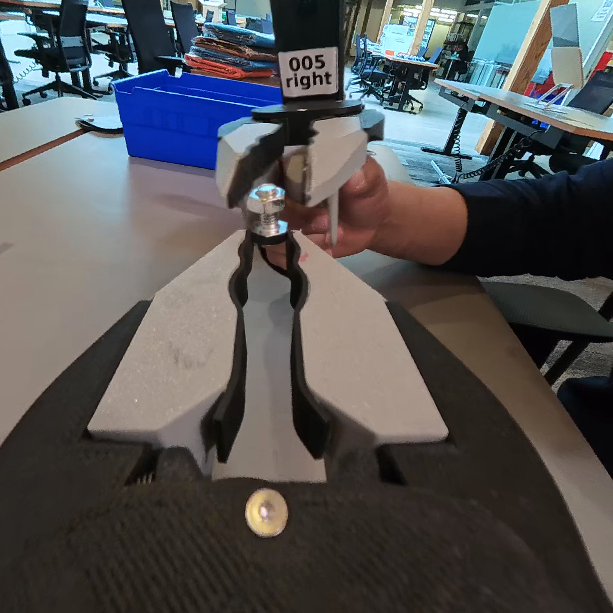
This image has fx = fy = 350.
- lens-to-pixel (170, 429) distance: 6.5 cm.
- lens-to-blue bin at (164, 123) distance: 46.1 cm.
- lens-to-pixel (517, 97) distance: 281.4 cm.
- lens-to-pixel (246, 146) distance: 14.7 cm.
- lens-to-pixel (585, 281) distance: 221.6 cm.
